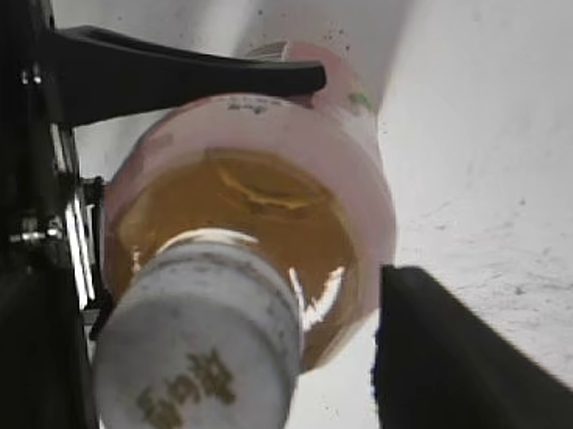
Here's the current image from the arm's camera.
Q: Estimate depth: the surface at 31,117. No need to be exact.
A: Around 0.18 m
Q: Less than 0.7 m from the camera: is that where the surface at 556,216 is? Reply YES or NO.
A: YES
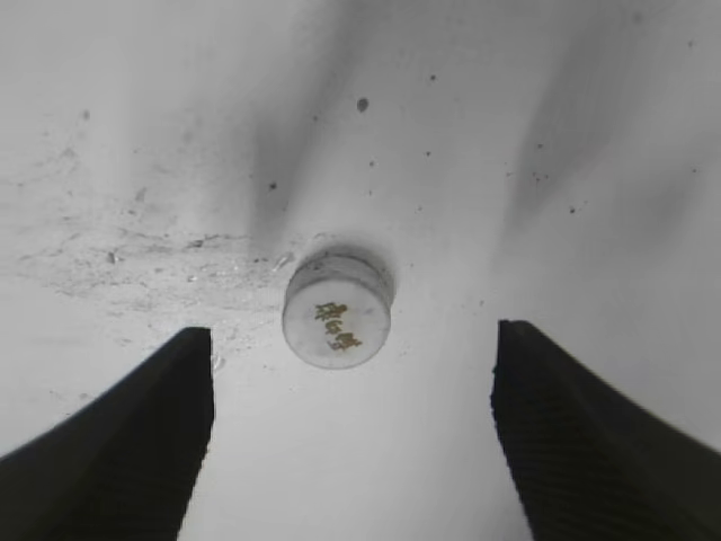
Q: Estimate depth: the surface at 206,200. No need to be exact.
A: Around 0.14 m
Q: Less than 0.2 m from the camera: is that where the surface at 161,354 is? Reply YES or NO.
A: YES
